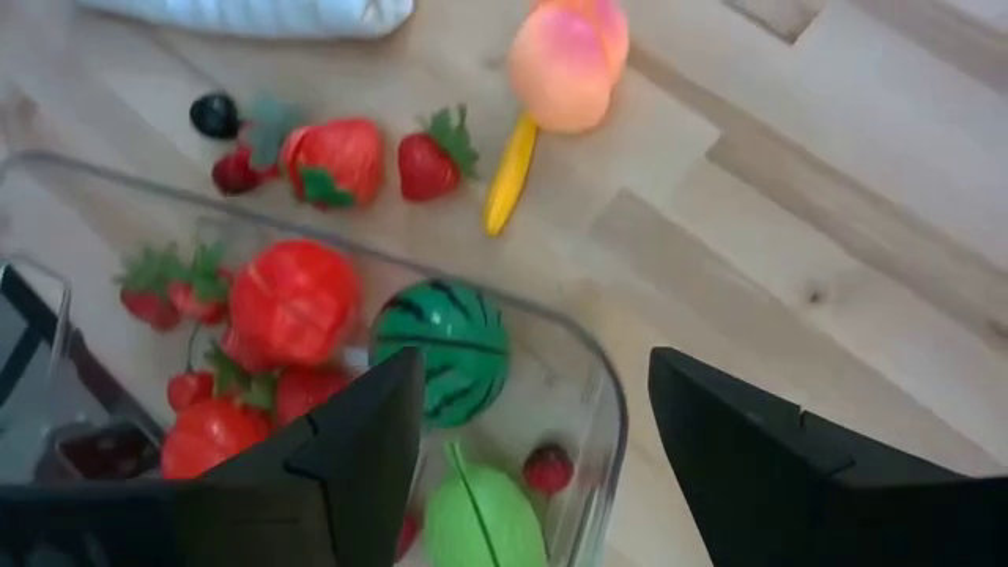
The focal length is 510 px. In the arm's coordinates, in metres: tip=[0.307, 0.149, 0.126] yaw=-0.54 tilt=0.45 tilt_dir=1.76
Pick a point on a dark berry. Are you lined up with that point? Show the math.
Dark berry: at (213, 115)
Going straight down, the gripper lands at: (615, 314)
Offset right in the picture ≈ -0.211 m
Offset up in the picture ≈ 0.102 m
Picture right, in the arm's axes = (cos(yaw), sin(yaw)) = (cos(-0.54), sin(-0.54)) = (0.858, -0.514)
Picture up, in the arm's axes = (-sin(yaw), cos(yaw)) = (0.514, 0.858)
Move = offset right × picture right + offset up × picture up = -0.211 × (0.858, -0.514) + 0.102 × (0.514, 0.858) = (-0.129, 0.196) m
Goal = tip + move = (0.307, 0.149) + (-0.129, 0.196) = (0.178, 0.345) m
Distance to move = √((-0.129)² + 0.196²) = 0.235 m
Lined up (within 0.02 m)? 0.235 ≥ 0.02, so no
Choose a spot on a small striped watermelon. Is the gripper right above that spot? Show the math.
Small striped watermelon: at (446, 347)
Going straight down, the gripper lands at: (615, 314)
Offset right in the picture ≈ -0.058 m
Offset up in the picture ≈ -0.009 m
Picture right, in the arm's axes = (cos(yaw), sin(yaw)) = (cos(-0.54), sin(-0.54)) = (0.858, -0.514)
Picture up, in the arm's axes = (-sin(yaw), cos(yaw)) = (0.514, 0.858)
Move = offset right × picture right + offset up × picture up = -0.058 × (0.858, -0.514) + (-0.009) × (0.514, 0.858) = (-0.054, 0.022) m
Goal = tip + move = (0.307, 0.149) + (-0.054, 0.022) = (0.253, 0.171) m
Distance to move = √((-0.054)² + 0.022²) = 0.058 m
Lined up (within 0.02 m)? 0.058 ≥ 0.02, so no
